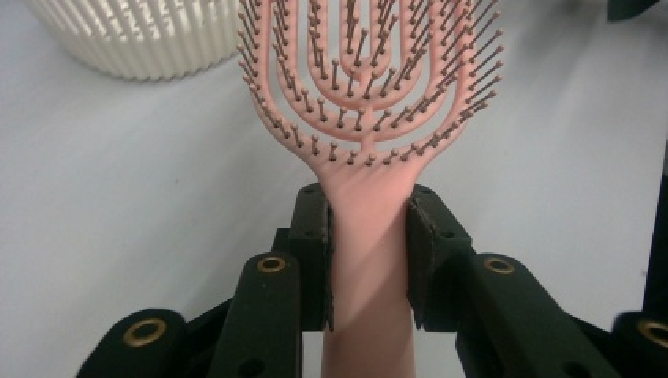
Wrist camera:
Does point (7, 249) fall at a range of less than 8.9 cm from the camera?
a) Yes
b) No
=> b
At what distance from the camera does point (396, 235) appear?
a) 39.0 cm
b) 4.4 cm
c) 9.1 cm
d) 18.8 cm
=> c
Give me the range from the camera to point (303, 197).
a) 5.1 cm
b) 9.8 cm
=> b
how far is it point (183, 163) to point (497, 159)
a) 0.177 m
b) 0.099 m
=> a
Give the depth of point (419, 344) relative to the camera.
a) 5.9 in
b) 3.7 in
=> a
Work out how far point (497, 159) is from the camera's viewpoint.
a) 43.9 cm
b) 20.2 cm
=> b
